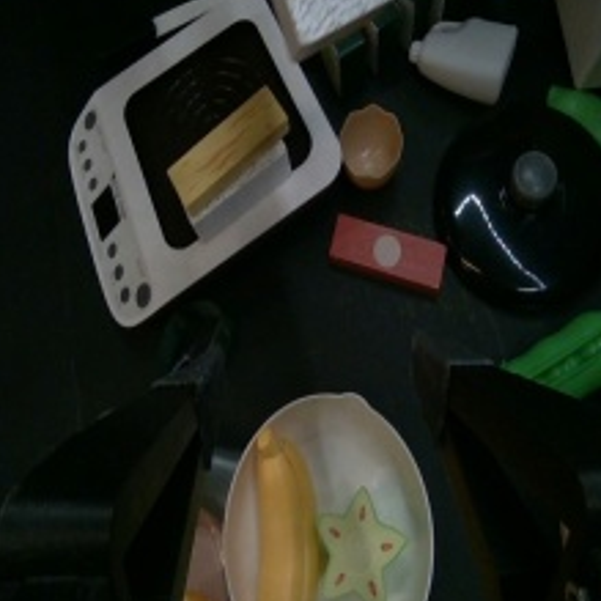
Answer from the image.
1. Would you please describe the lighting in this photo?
The lighting is dim, leaving much of the scene dark.
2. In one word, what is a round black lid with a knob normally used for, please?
Covering
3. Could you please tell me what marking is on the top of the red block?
A pale round dot
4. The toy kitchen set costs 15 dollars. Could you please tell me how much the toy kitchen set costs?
The toy kitchen set costs 15 dollars.
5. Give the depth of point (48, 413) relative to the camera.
The z-distance from the camera to point (48, 413) is 304 millimetres.
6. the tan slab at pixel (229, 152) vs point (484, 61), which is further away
Comparing point (484, 61) and the tan slab at pixel (229, 152), the more distant object is point (484, 61).
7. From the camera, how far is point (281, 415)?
The picture puts point (281, 415) at a depth of 260 millimetres.
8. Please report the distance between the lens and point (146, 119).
Point (146, 119) lies at roughly 327 millimetres from the camera.
